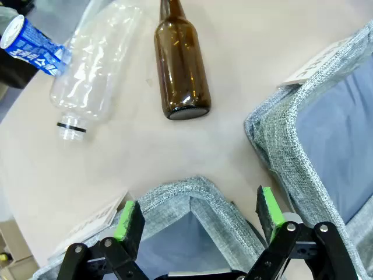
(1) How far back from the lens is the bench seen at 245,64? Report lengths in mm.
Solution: Approx. 255 mm
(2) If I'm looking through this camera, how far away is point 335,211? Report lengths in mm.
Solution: Approx. 124 mm
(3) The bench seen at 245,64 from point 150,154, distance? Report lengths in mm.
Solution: Approx. 167 mm
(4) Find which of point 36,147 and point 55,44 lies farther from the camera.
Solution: Point 36,147
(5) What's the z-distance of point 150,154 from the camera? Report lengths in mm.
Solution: Approx. 265 mm
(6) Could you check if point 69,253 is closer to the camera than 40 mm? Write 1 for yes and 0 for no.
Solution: 0
